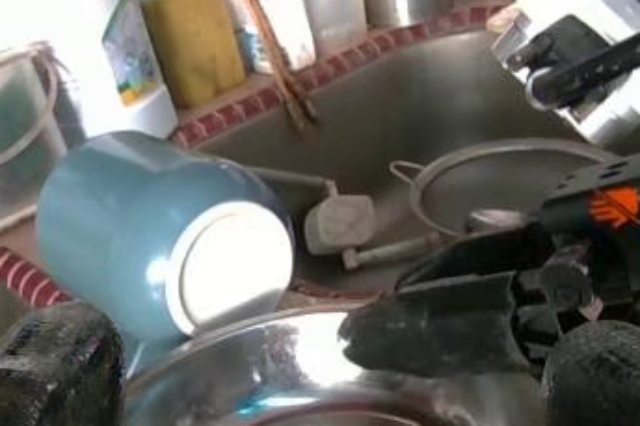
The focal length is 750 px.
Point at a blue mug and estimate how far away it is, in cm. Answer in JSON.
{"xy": [166, 235], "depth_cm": 27.5}
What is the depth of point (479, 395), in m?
0.223
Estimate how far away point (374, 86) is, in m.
0.666
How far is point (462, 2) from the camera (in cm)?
71.1
